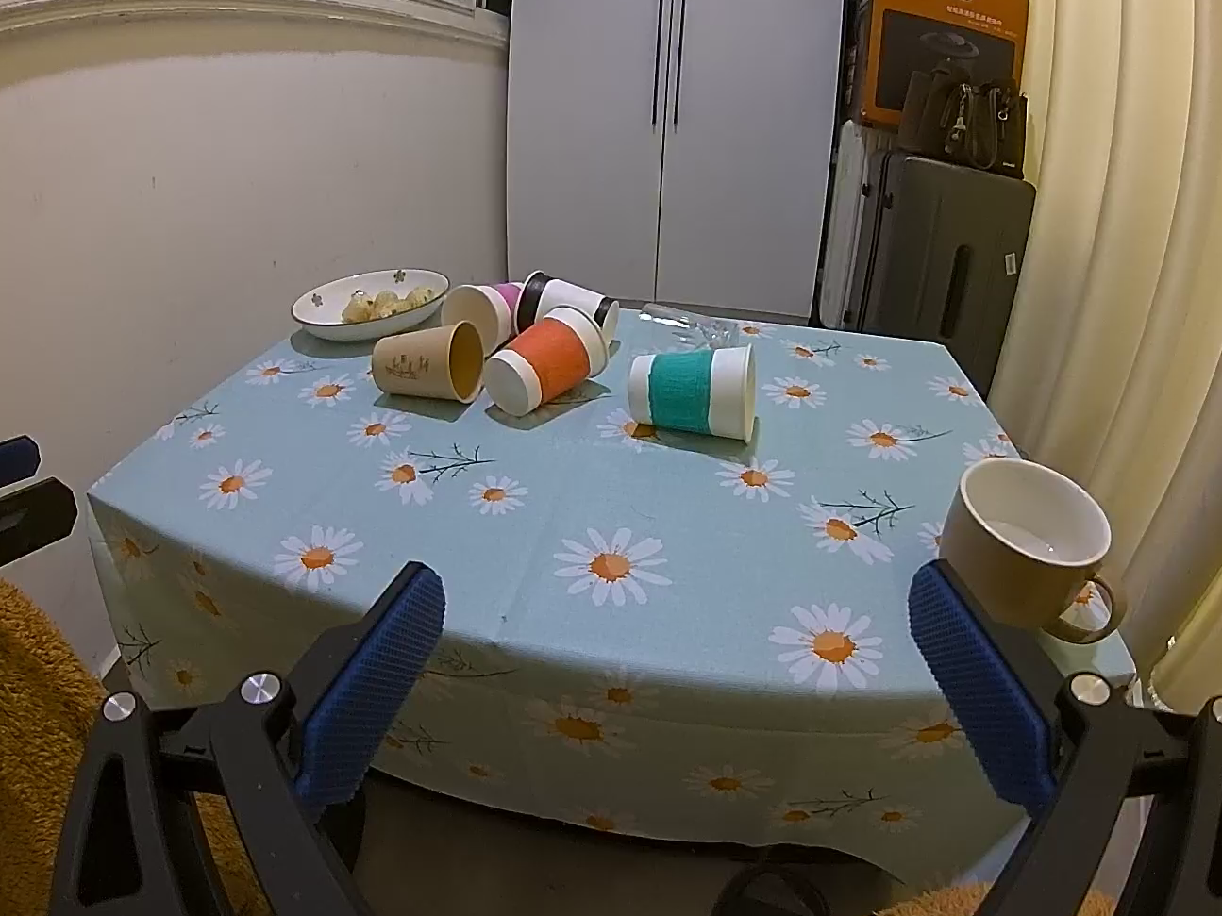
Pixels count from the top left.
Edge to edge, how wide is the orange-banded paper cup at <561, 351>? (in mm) 60 mm
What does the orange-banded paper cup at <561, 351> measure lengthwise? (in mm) 108 mm
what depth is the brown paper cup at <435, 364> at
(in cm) 44.1 cm
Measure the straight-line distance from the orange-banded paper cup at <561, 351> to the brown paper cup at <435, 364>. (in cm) 10.5 cm
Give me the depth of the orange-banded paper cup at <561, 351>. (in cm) 46.6 cm
